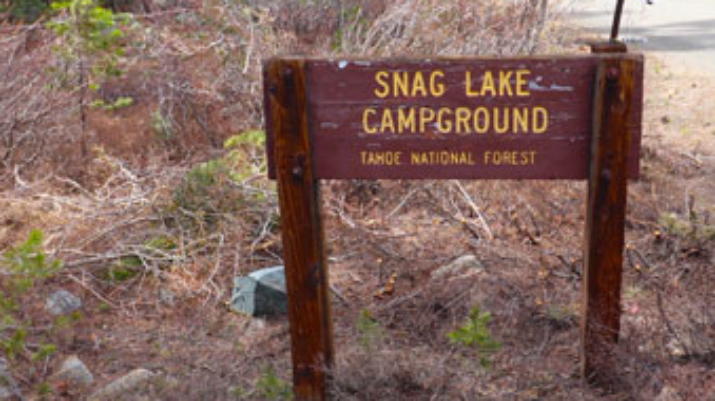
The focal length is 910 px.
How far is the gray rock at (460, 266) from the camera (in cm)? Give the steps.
Edge pixels: (429, 275), (482, 264)
Actual size ≈ 25.9 cm
Apparent size = √((482 − 429)² + (275 − 264)²) = 54 px
Depth = focal length × actual size ÷ apparent size = 910 × 25.9 ÷ 54 = 436.5 cm
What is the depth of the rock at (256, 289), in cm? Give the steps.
Edge pixels: (231, 295), (287, 295)
Actual size ≈ 26.4 cm
Apparent size = 287 − 231 = 56 px
Depth = focal length × actual size ÷ apparent size = 910 × 26.4 ÷ 56 = 429.0 cm
